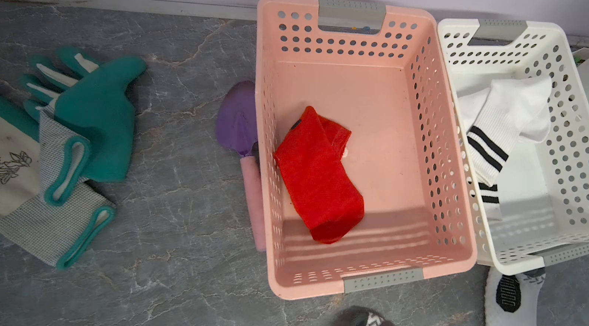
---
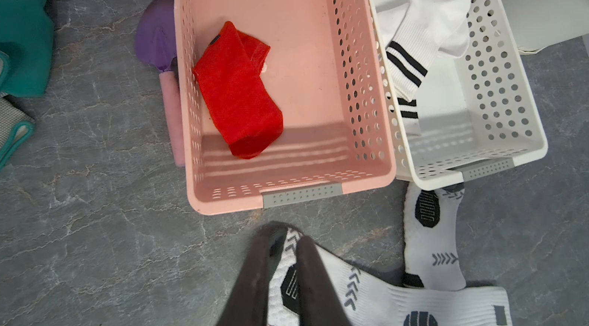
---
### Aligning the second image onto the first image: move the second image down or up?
Down

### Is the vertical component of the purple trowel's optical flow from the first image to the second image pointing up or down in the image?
Up

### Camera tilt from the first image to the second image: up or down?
Down

